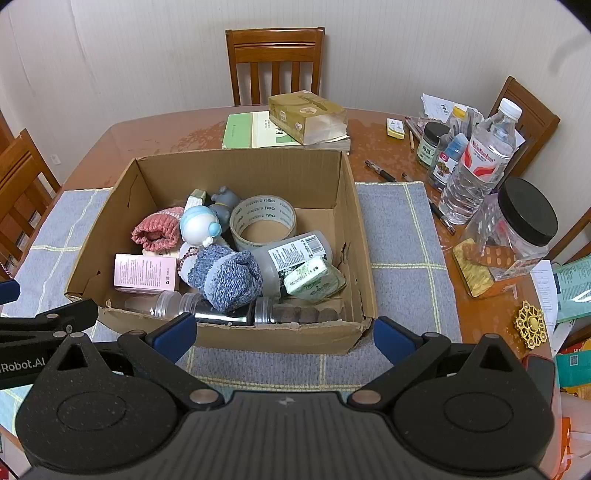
Q1. Estimate depth: the spot at pixel (x=219, y=348).
A1. About 27.6 centimetres

Q2. How far into the scene is the spot at pixel (x=282, y=177), counting from the camera?
A2. About 35.4 centimetres

Q3. What distance is the spot at pixel (x=132, y=134) from the camera at?
A3. About 57.8 centimetres

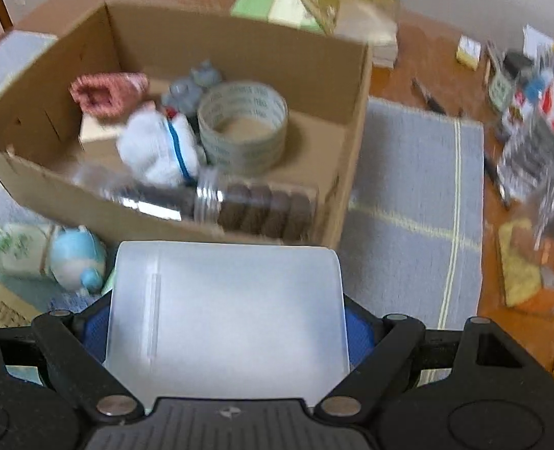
Q4. Estimate depth: the spot at pixel (x=184, y=143).
A4. About 31.0 centimetres

Q5. How far into the scene is the spot at pixel (x=475, y=50), counting from the camera?
A5. About 50.9 centimetres

Q6. What distance is the spot at pixel (x=49, y=340) from the camera at?
A6. About 7.2 centimetres

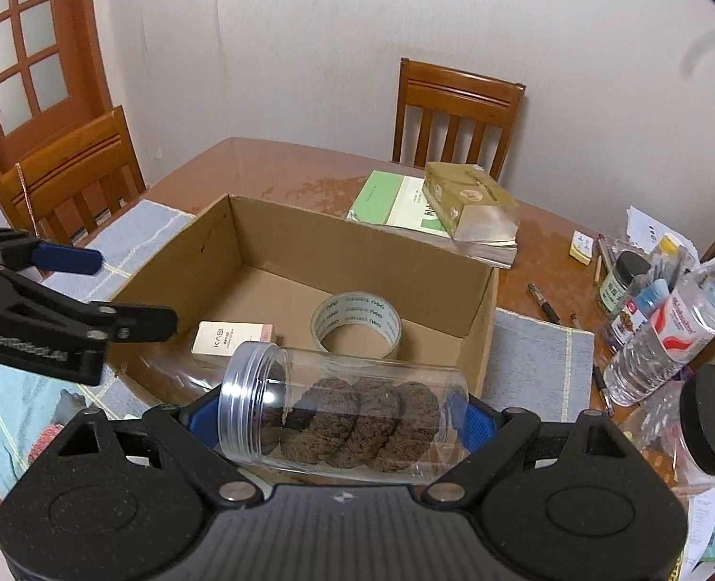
Q7. Estimate depth: the spot at pixel (x=526, y=353).
A7. About 35.6 centimetres

Q8. How far into the scene is the spot at pixel (x=331, y=192), counting from the camera?
A8. About 56.8 centimetres

Q9. What distance is the spot at pixel (x=253, y=398) from the camera at?
A9. About 10.8 centimetres

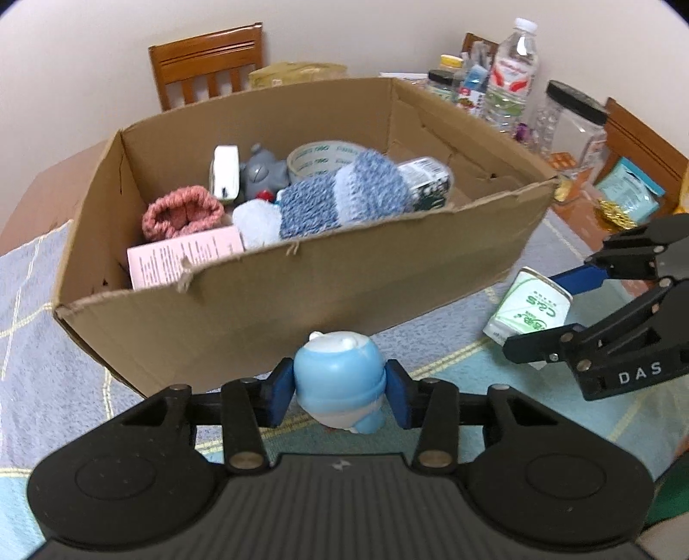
Q10. Estimate depth: the spot at pixel (x=406, y=57).
A10. About 107.9 centimetres

Q11. How far into the scene is the spot at pixel (x=314, y=149), counting from the camera?
A11. About 29.6 centimetres

Q12. What distance is the spot at pixel (x=345, y=235) from the camera at?
A12. About 12.1 centimetres

